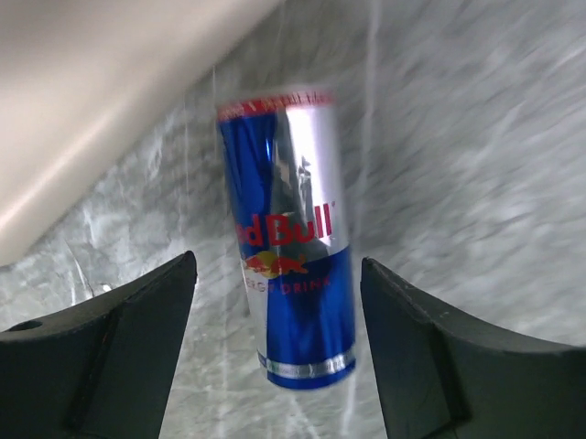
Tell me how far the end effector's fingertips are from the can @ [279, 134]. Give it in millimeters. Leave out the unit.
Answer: 52
